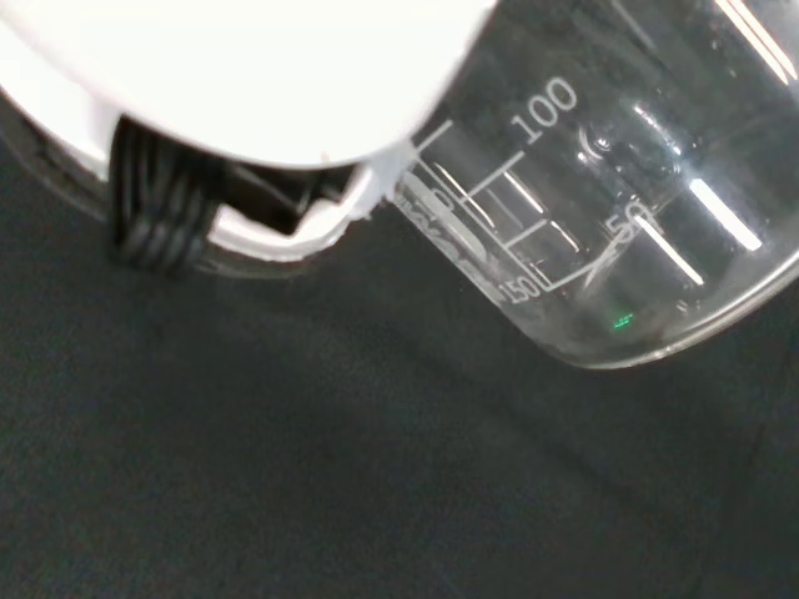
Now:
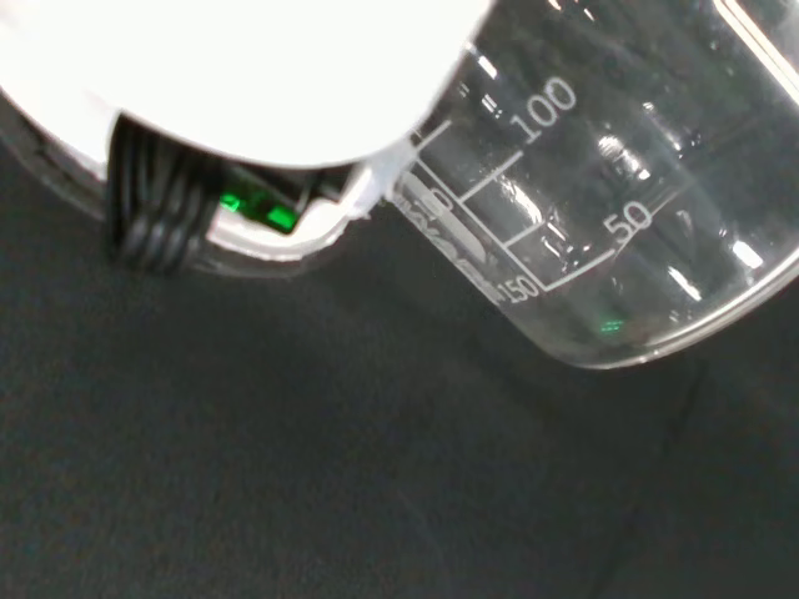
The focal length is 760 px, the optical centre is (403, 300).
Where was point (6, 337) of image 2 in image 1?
[32, 393]
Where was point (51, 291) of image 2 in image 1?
[78, 348]
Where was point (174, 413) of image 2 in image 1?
[196, 472]
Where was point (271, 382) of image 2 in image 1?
[296, 441]
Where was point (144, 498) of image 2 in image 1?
[164, 562]
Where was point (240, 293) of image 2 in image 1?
[264, 350]
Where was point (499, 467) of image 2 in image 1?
[542, 537]
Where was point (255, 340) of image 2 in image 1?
[279, 397]
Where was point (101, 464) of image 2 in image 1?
[122, 525]
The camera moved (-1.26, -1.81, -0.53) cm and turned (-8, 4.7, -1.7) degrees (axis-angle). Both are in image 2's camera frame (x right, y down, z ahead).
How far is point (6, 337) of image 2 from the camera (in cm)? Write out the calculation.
In image 1: (32, 393)
Lens distortion: small
Corrected for the turn = (32, 393) rotated by (8, -4.7, 1.7) degrees = (-47, 276)
Disparity in y = 276 − 337 = -61 px
Pixels from centre = 276 − 300 = -24 px
Depth = (focal length × move down − pixels from centre × move ahead) ÷ disparity = (760 × (-1.81) − (-24) × (-0.53)) ÷ (-61) = (-1375.6 − 12.72) ÷ (-61) = -1388.32 ÷ (-61) = 22.8 cm
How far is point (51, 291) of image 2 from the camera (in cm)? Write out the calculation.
In image 1: (78, 348)
Lens distortion: small
Corrected for the turn = (78, 348) rotated by (8, -4.7, 1.7) degrees = (1, 230)
Disparity in y = 230 − 291 = -61 px
Pixels from centre = 230 − 300 = -70 px
Depth = (focal length × move down − pixels from centre × move ahead) ÷ disparity = (760 × (-1.81) − (-70) × (-0.53)) ÷ (-61) = (-1375.6 − 37.1) ÷ (-61) = -1412.7 ÷ (-61) = 23.2 cm
